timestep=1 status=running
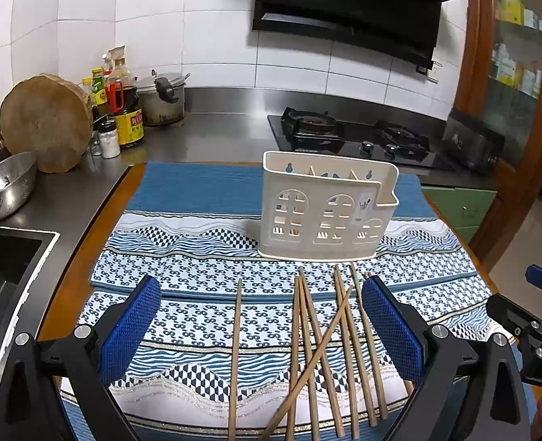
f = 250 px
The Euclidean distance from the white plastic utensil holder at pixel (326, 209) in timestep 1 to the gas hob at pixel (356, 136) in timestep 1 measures 0.768m.
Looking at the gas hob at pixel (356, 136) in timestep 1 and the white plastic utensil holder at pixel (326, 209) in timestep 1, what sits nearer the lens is the white plastic utensil holder.
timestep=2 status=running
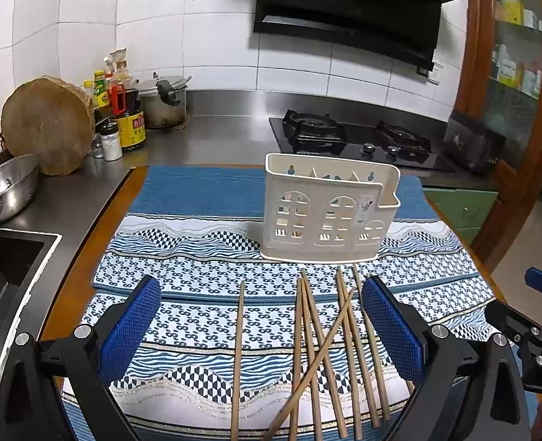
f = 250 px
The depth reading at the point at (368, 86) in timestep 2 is 1.016m.
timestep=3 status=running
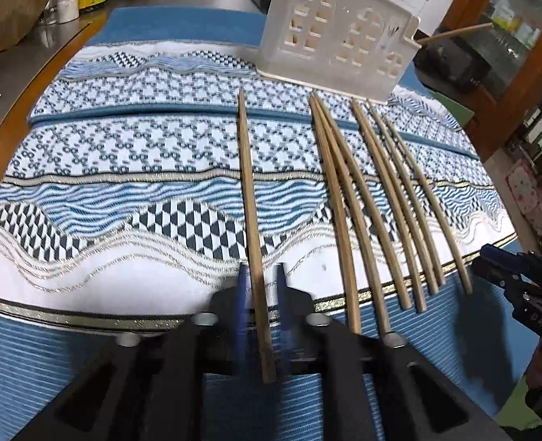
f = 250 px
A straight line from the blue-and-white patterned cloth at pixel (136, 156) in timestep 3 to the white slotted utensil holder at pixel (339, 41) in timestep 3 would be 0.234m long.
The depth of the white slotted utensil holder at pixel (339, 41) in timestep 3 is 0.213m.
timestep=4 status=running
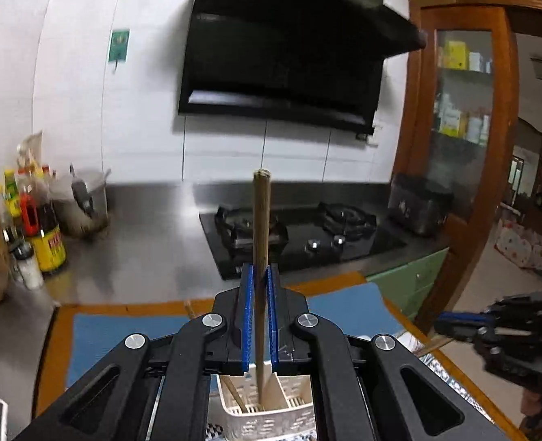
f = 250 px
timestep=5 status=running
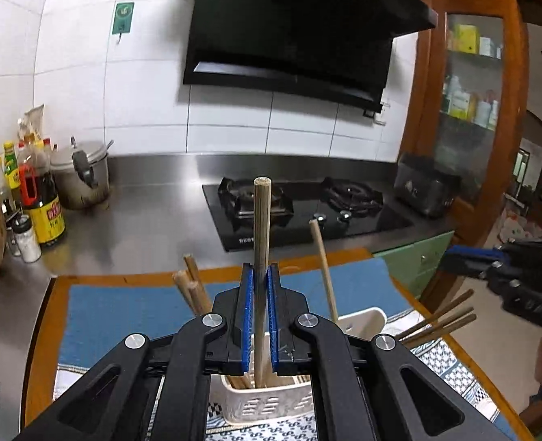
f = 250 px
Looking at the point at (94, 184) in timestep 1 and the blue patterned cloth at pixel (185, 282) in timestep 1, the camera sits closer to the blue patterned cloth at pixel (185, 282) in timestep 1.
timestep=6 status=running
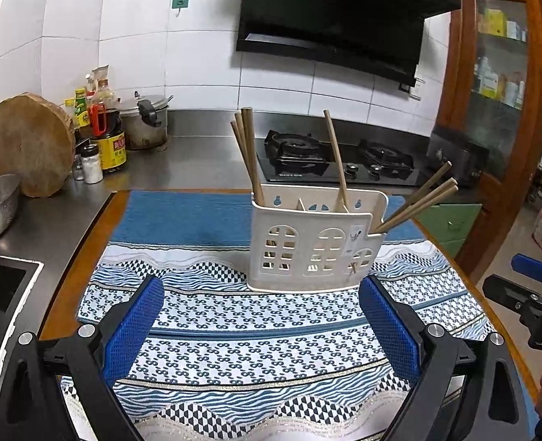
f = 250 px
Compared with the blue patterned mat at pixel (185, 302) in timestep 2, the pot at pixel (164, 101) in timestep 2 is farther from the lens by 0.439m.
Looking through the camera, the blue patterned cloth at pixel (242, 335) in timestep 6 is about 0.291m away.
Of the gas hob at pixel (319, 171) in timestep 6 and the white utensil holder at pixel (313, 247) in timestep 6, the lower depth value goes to the white utensil holder.
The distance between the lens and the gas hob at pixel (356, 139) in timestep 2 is 0.931m.
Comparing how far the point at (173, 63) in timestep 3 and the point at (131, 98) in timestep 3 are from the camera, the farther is the point at (173, 63) in timestep 3.
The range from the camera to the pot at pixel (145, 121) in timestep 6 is 0.720m.
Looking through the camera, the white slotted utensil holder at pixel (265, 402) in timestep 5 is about 0.200m away.
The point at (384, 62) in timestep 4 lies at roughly 1.034m from the camera.
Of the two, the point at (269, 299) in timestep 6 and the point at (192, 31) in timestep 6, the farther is the point at (192, 31) in timestep 6.
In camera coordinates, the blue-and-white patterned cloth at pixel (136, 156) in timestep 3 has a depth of 0.160m.
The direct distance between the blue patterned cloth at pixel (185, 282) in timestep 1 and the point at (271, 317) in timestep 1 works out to 0.121m.
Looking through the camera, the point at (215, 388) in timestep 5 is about 0.283m away.
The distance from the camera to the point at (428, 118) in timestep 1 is 1.107m.
